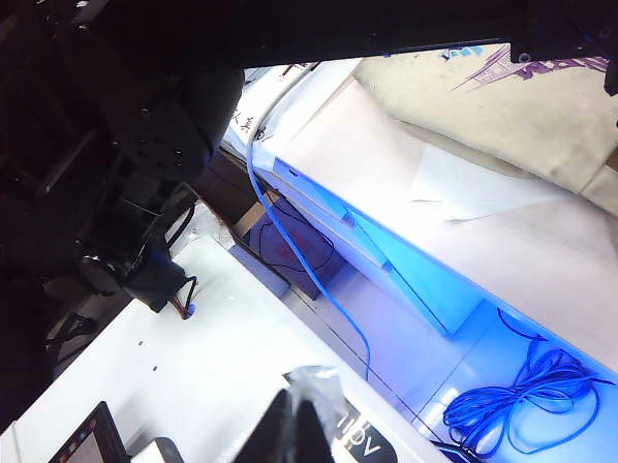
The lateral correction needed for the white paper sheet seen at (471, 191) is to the right.
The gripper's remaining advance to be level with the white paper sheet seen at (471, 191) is 34 centimetres.
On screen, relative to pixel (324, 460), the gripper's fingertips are higher.
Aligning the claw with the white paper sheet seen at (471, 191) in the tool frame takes 13 centimetres right and 14 centimetres down.
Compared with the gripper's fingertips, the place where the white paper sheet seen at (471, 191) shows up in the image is higher.
